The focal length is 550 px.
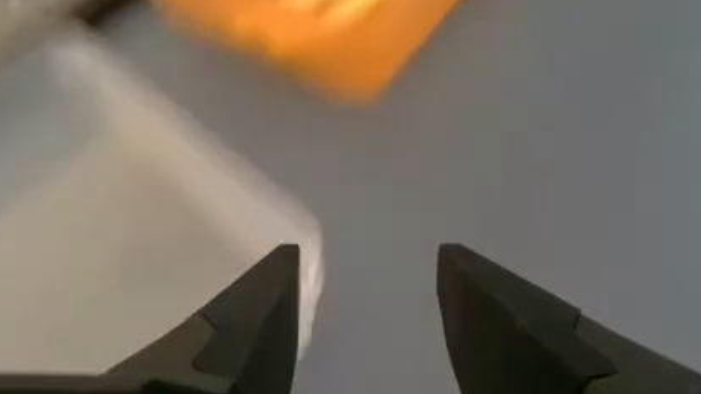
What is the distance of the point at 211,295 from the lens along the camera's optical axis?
0.251 m

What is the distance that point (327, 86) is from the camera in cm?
30.3

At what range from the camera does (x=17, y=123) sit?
10.04 inches

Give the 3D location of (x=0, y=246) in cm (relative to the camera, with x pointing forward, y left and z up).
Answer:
(26.8, 17.9, -2.6)

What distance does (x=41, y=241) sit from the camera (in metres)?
0.268

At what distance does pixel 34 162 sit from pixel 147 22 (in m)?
0.118

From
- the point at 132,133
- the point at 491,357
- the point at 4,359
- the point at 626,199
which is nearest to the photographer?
the point at 491,357

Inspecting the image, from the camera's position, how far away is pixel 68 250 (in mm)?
265

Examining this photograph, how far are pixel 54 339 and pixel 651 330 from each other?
0.852 ft

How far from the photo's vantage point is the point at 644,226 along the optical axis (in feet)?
0.855

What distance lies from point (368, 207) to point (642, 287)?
0.126 m

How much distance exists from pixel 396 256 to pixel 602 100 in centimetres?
14.5

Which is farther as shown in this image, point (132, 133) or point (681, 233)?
point (132, 133)

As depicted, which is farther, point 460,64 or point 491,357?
point 460,64

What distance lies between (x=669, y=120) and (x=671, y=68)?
38 millimetres

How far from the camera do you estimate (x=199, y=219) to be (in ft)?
0.888

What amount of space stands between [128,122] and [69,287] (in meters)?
0.090

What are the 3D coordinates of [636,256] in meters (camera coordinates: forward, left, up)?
(0.253, -0.127, -0.027)

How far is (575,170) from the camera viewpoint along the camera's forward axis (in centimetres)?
27.7

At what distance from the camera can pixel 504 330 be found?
0.257ft

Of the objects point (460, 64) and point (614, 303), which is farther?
point (460, 64)

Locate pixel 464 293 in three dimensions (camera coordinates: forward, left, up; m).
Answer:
(0.092, -0.019, -0.016)

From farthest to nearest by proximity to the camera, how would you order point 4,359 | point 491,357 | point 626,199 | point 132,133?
point 132,133
point 626,199
point 4,359
point 491,357
